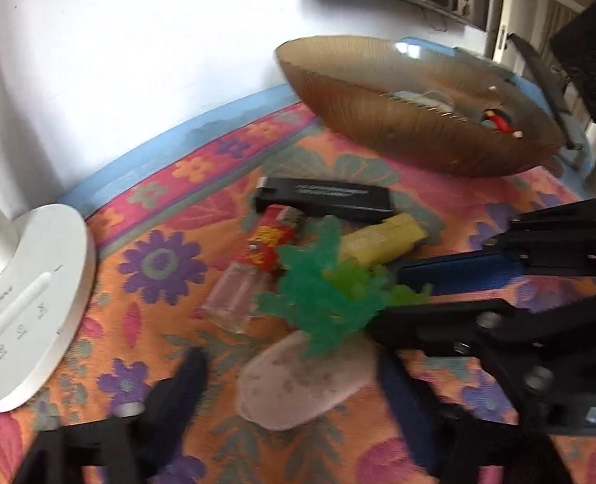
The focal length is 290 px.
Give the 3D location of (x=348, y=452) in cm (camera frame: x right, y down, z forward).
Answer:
(2.0, 7.8, 8.8)

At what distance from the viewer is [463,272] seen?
0.11m

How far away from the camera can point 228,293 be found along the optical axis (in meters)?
0.13

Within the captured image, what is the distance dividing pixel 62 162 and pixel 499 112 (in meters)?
0.42

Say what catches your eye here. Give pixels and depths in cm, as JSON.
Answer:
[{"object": "pale stone", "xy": [308, 386], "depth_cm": 10.1}]

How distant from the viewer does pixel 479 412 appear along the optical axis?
0.10m

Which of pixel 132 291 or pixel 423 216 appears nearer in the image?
pixel 132 291

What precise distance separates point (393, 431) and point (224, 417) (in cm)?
6.8

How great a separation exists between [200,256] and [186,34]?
9.80 inches

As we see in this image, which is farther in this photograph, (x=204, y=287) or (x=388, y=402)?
(x=204, y=287)

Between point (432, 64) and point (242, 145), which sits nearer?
point (242, 145)

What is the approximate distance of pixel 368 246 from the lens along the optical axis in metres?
0.14

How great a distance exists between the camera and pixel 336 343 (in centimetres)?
10.7

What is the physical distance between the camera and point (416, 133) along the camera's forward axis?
147 mm

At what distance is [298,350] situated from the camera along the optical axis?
0.11m

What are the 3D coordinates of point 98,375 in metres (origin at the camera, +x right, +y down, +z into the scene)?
(-0.094, 0.059, 0.103)

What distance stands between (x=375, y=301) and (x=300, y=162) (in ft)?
0.44

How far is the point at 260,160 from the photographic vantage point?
210mm
